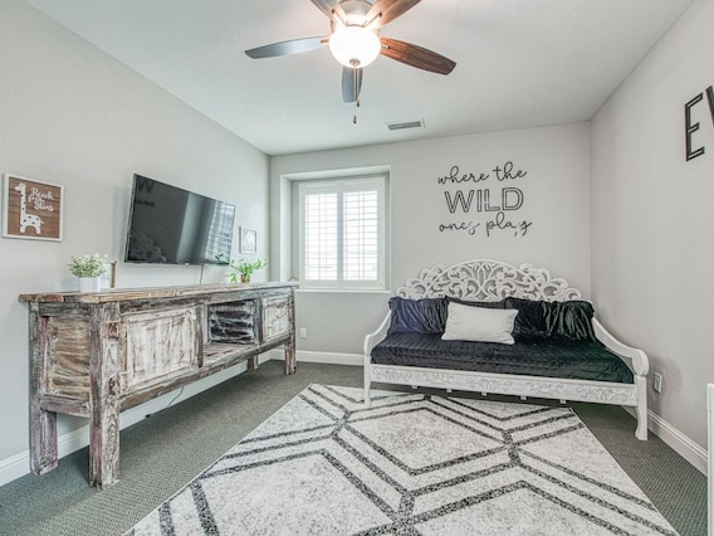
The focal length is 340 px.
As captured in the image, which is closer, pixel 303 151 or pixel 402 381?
pixel 402 381

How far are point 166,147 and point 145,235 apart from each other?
844 millimetres

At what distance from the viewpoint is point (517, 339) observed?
305cm

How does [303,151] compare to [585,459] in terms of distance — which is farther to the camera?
[303,151]

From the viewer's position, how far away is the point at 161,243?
2.68m

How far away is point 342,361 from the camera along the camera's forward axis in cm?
414

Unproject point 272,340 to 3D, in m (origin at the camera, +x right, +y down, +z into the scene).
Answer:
(-0.83, 0.71, 3.37)

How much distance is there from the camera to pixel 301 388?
3286 millimetres

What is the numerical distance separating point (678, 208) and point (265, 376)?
12.2 feet

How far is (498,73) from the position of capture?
8.39 feet

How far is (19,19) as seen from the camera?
6.44ft

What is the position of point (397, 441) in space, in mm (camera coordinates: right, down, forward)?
(274, 1144, 2246)

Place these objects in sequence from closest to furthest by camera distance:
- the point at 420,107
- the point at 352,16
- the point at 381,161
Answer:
the point at 352,16, the point at 420,107, the point at 381,161

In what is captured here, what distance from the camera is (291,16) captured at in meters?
2.01

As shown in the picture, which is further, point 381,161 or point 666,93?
point 381,161

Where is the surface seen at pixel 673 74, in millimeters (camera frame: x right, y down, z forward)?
(1982, -1208, 2065)

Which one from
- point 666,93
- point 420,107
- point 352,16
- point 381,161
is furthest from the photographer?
point 381,161

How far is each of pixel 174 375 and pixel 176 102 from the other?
2264mm

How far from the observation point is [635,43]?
2.19m

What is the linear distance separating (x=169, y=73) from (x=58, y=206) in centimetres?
125

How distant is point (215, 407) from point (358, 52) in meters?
2.81

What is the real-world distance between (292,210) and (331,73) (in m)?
2.26

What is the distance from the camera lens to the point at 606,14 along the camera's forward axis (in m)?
1.94
